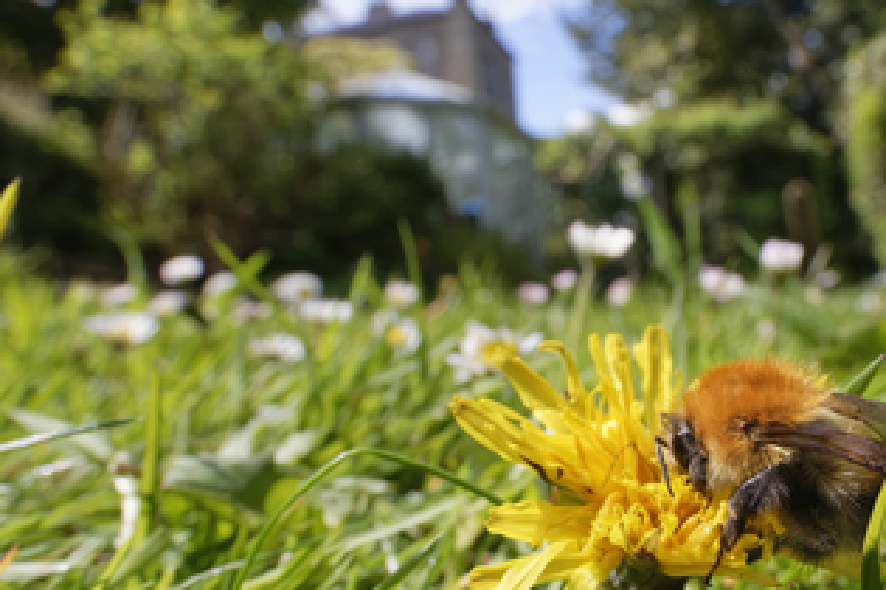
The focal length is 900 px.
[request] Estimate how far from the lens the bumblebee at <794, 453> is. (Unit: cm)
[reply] Looks like 4.8 centimetres.
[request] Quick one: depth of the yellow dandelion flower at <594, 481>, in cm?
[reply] The camera is 5.1 centimetres from the yellow dandelion flower at <594, 481>.
